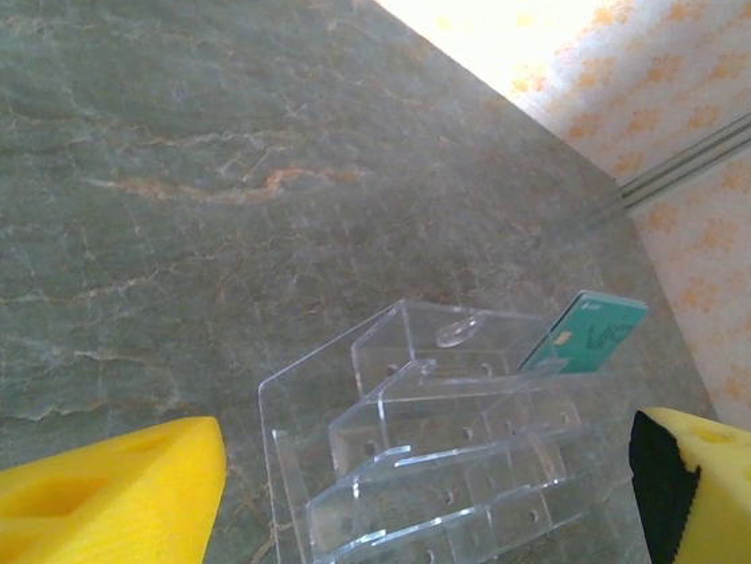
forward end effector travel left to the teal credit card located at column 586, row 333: 6.2 inches.
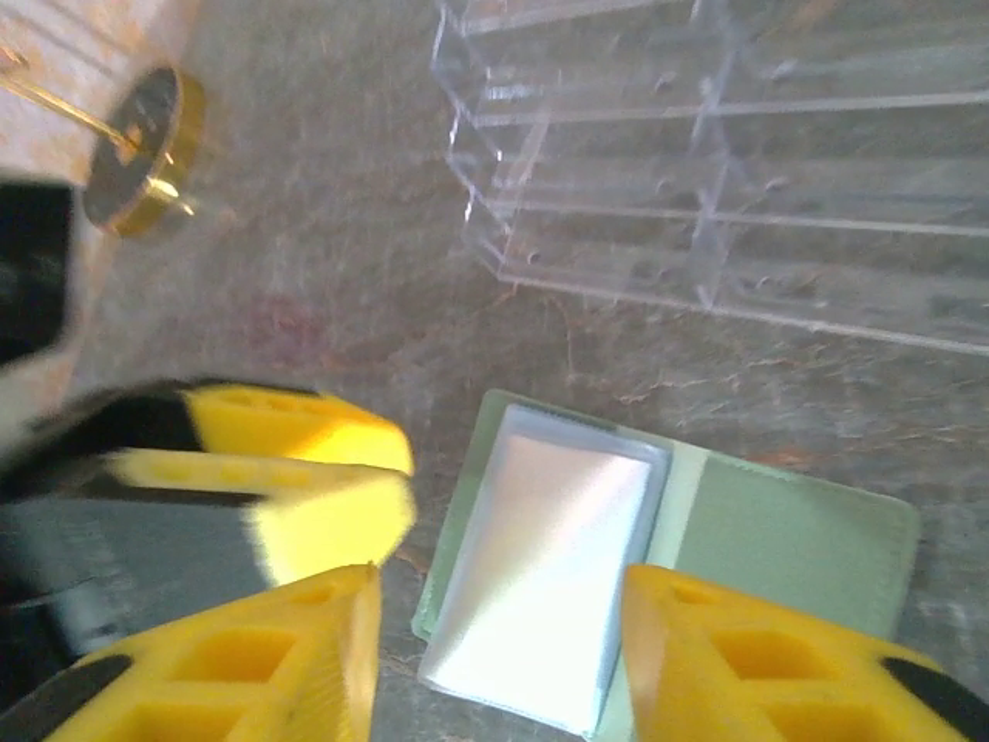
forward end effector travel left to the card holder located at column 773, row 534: 3.0 inches.
